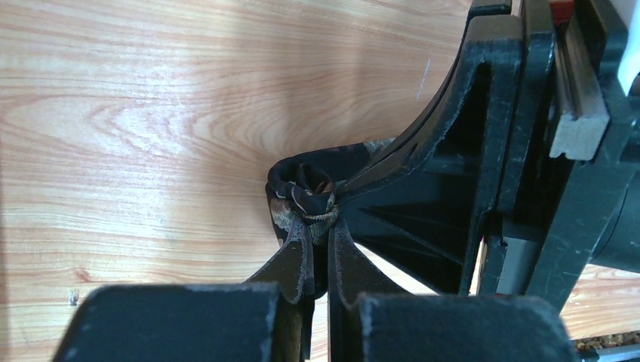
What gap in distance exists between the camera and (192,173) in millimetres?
165

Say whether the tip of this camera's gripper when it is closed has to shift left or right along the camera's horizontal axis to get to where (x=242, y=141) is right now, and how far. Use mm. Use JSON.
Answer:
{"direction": "left", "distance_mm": 42}

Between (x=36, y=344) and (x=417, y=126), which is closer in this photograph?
(x=417, y=126)

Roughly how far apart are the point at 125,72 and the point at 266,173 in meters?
0.08

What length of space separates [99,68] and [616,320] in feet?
1.62

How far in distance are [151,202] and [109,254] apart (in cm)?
3.5

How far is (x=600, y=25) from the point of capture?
0.07 m

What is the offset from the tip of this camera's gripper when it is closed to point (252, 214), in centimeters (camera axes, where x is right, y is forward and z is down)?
(-3.9, 3.2, 0.0)

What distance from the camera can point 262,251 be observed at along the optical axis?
19.0 cm

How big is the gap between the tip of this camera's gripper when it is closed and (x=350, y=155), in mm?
43

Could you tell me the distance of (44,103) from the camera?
13.7 cm

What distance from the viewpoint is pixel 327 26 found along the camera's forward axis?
0.539 ft

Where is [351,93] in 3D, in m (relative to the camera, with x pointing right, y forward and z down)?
(0.014, 0.178, -0.050)

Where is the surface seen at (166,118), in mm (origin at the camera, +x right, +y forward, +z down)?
(-76, 154, -31)

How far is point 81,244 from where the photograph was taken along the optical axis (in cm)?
15.8

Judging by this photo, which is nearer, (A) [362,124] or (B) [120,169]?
(B) [120,169]

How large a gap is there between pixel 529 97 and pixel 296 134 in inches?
4.80

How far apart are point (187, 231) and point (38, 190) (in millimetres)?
66

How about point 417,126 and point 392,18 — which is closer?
point 417,126

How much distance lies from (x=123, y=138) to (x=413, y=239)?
137 millimetres

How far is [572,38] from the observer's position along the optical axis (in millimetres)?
75

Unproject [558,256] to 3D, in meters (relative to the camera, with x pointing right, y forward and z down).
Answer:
(0.059, 0.082, 0.018)

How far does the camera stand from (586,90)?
2.40 inches

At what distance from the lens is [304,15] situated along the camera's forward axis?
0.16m

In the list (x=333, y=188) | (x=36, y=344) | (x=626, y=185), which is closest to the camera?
(x=626, y=185)

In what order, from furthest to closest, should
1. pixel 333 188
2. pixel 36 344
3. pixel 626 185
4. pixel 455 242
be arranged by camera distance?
pixel 36 344
pixel 333 188
pixel 455 242
pixel 626 185

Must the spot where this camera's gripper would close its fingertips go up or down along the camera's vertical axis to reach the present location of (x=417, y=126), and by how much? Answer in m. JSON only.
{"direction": "up", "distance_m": 0.039}
